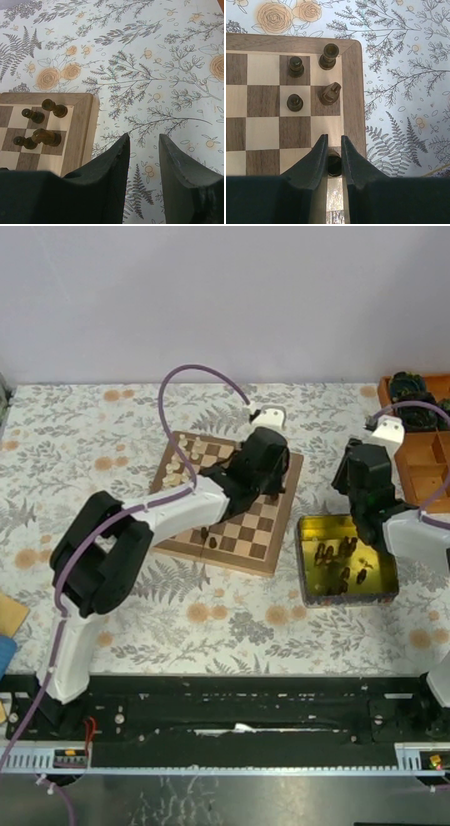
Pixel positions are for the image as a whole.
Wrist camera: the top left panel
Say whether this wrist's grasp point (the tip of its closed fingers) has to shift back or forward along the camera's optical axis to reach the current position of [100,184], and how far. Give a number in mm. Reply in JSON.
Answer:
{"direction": "back", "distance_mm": 88}

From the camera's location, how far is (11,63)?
1.228 feet

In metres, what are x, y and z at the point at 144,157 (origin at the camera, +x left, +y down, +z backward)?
(-0.040, 0.055, -0.244)

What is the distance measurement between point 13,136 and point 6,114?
35 mm

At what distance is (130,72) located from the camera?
288 mm

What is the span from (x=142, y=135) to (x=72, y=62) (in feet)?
0.540

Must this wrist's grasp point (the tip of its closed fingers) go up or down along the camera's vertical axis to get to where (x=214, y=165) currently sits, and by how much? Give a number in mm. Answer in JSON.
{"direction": "down", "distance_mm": 41}

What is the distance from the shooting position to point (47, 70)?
342 millimetres

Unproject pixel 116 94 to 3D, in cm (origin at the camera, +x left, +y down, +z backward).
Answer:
(-0.7, -2.5, -28.5)

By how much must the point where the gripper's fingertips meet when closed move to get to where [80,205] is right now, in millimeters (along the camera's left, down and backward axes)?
(32, 3, 97)

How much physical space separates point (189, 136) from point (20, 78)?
0.283 meters

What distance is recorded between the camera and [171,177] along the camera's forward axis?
0.077m

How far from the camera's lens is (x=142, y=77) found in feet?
0.914

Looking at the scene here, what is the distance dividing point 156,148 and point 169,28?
177 mm

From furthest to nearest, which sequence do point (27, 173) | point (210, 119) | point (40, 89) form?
point (40, 89), point (210, 119), point (27, 173)

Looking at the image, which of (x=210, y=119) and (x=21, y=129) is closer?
(x=210, y=119)

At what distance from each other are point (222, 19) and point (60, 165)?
29.0 centimetres

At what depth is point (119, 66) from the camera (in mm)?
297

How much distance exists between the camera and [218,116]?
8.90 inches

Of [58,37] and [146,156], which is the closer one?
[146,156]

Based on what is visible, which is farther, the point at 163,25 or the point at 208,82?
the point at 163,25

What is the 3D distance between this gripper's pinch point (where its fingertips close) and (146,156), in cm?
10.4

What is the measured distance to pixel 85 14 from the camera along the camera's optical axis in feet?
1.160

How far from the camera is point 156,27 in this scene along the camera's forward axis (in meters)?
0.296

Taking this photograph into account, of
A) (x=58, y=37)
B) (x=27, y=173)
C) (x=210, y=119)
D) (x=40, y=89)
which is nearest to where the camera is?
(x=27, y=173)

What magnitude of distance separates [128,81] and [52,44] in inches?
6.16

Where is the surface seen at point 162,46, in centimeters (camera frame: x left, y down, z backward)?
(-7.3, -9.4, -28.3)
